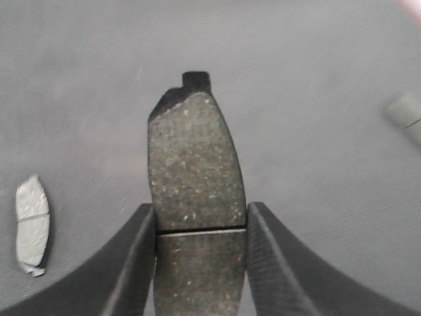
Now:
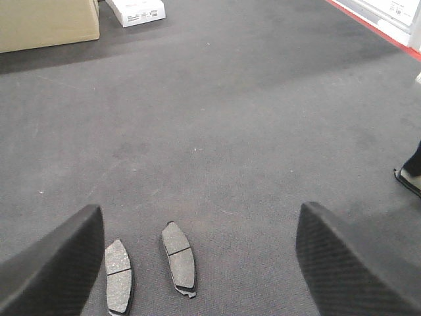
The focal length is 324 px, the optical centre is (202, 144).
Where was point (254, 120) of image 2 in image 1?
[216, 41]
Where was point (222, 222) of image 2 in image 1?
hidden
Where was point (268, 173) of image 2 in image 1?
[223, 110]
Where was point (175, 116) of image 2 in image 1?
[119, 23]
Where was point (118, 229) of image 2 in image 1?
[35, 165]
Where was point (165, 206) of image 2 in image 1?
[97, 140]
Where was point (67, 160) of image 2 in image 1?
out of view
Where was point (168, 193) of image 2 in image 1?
[101, 124]
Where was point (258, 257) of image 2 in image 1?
hidden
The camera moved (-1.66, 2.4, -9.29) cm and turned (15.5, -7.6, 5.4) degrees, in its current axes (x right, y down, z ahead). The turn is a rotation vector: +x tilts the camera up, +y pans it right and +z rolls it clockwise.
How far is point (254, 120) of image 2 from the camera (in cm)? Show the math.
In image 1: (216, 41)
Lens distortion: small
With the camera's turn undone = (216, 41) rotated by (-15.5, 7.6, -5.4) degrees = (253, 128)
Parallax in y = 128 - 120 = 8 px, too small to triangulate
Estimated depth ~ 67.4 cm
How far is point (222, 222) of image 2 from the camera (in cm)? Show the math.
In image 1: hidden, so can't triangulate
Estimated depth ~ 50.3 cm
